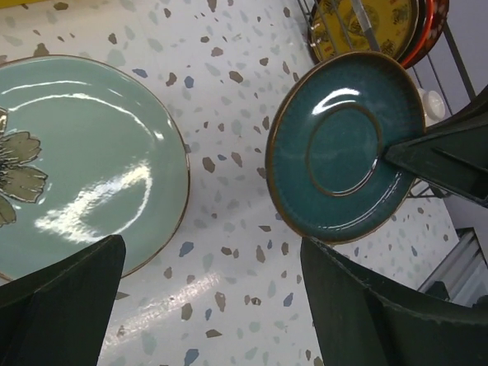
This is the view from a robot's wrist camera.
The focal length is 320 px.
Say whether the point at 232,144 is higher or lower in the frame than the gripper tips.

higher

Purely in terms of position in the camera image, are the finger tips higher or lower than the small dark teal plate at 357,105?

lower

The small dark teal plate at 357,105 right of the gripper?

yep

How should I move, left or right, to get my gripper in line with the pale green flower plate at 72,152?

left

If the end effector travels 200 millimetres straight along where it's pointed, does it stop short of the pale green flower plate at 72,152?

nope

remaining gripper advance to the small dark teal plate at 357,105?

121 millimetres

